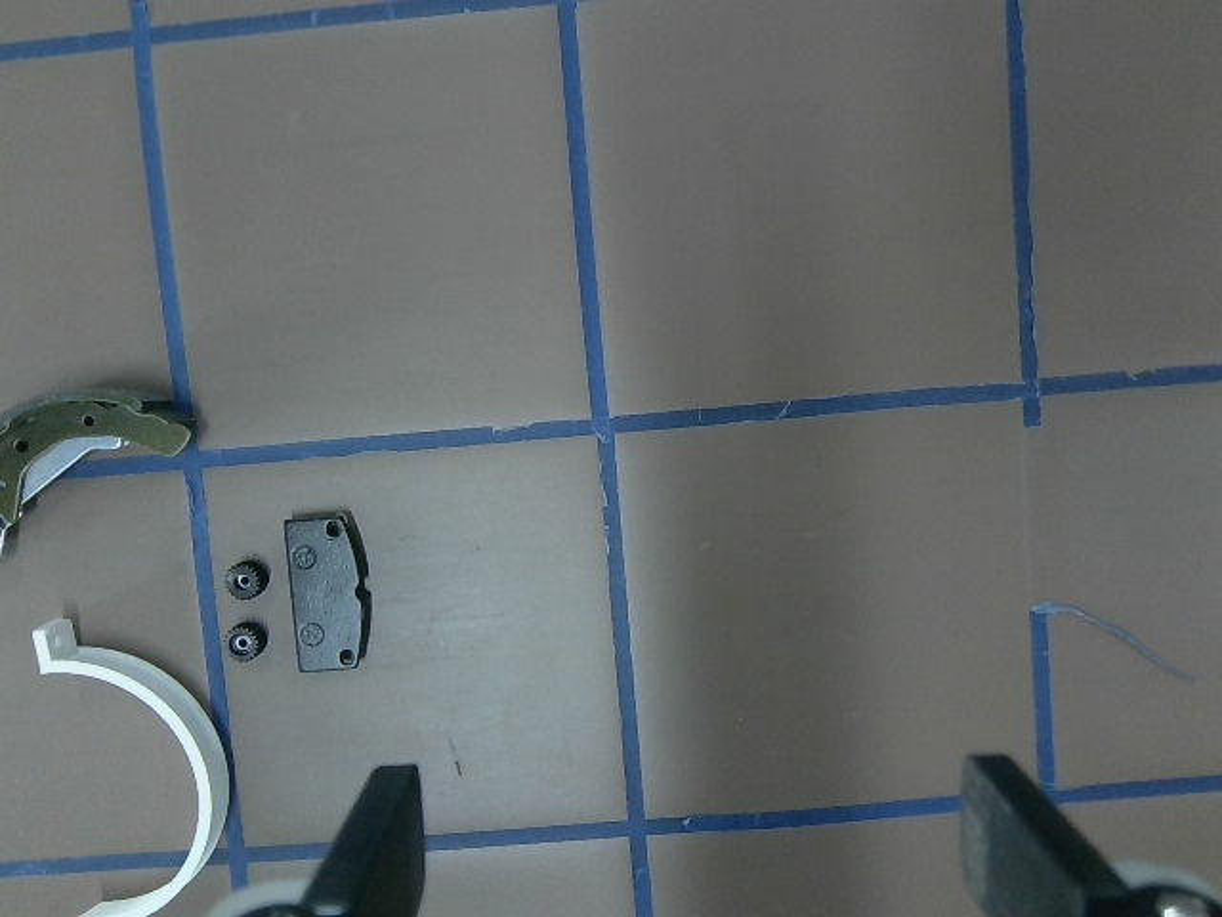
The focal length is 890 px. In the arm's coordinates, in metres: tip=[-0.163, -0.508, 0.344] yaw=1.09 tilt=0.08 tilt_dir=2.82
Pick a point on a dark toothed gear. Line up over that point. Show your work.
Dark toothed gear: at (249, 577)
Spot straight below the gripper: (651, 542)
Gap right in the picture ≈ -0.232 m
Gap up in the picture ≈ -0.014 m
Picture right, in the arm's axes = (cos(yaw), sin(yaw)) = (cos(1.09), sin(1.09)) = (0.462, 0.887)
Picture up, in the arm's axes = (-sin(yaw), cos(yaw)) = (-0.887, 0.462)
Move = gap right · picture right + gap up · picture up = -0.232 · (0.462, 0.887) + (-0.014) · (-0.887, 0.462) = (-0.095, -0.212) m
New position = tip + move = (-0.163, -0.508) + (-0.095, -0.212) = (-0.258, -0.720) m
Distance to move = √((-0.095)² + (-0.212)²) = 0.232 m
Lined up before the move (within 0.02 m)? 0.232 ≥ 0.02, so no
